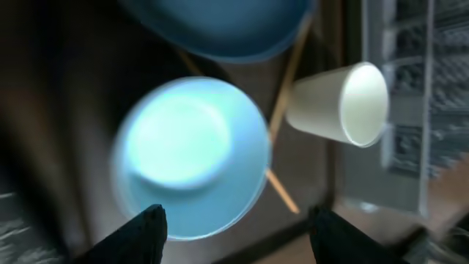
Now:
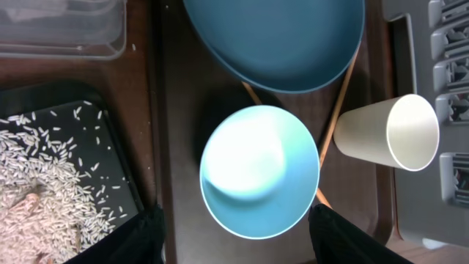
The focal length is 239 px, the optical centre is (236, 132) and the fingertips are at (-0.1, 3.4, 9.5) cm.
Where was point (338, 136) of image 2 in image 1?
[289, 109]
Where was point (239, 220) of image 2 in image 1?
[176, 215]
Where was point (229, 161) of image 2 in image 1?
[161, 146]
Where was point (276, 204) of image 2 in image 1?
[220, 190]
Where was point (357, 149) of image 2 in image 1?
[308, 123]
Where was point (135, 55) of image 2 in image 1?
out of view
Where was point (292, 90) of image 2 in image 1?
[235, 56]
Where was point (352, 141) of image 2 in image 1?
[304, 114]
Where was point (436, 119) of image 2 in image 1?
[386, 91]
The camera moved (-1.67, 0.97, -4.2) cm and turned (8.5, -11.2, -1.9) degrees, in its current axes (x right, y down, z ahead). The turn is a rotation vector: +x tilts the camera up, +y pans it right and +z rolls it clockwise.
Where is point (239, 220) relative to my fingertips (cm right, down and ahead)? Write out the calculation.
Match in image 1: (176, 215)
Lens distortion: small
With the camera's turn undone = (176, 215) rotated by (-8.5, 11.2, 1.9) degrees = (218, 253)
Parallax in y = 253 − 220 = 33 px
Pixels from centre = 253 − 132 = 121 px
Depth = (focal length × move down − pixels from centre × move ahead) ÷ parallax = (239 × 0.97 − 121 × (-4.2)) ÷ 33 = (231.83 − (-508.2)) ÷ 33 = 740.03 ÷ 33 = 22.4 cm
Right of the camera = (x − centre x) × depth ÷ focal length = (239 − 236) × 22.4 ÷ 239 = 0.3 cm
Down from the camera = (y − centre y) × depth ÷ focal length = (220 − 132) × 22.4 ÷ 239 = 8.2 cm
From the fingertips = (right, down, depth) − fingertips = (0.3, 8.2, 22.4) − (-0.1, 3.4, 9.5) = (0.4, 4.8, 12.9) cm
Is that point where the fingertips would close? no
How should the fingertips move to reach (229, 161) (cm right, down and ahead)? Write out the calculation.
Match in image 1: (161, 146)
Lens distortion: small
With the camera's turn undone = (161, 146) rotated by (-8.5, 11.2, 1.9) degrees = (208, 179)
Parallax in x = 208 − 229 = -21 px
Pixels from centre = 208 − 236 = -28 px
Depth = (focal length × move right − pixels from centre × move ahead) ÷ parallax = (239 × (-1.67) − (-28) × (-4.2)) ÷ (-21) = (-399.13 − 117.6) ÷ (-21) = -516.73 ÷ (-21) = 24.6 cm
Right of the camera = (x − centre x) × depth ÷ focal length = (229 − 236) × 24.6 ÷ 239 = -0.7 cm
Down from the camera = (y − centre y) × depth ÷ focal length = (161 − 132) × 24.6 ÷ 239 = 3.0 cm
From the fingertips = (right, down, depth) − fingertips = (-0.7, 3.0, 24.6) − (-0.1, 3.4, 9.5) = (-0.6, -0.4, 15.1) cm
Is that point where the fingertips would close? no
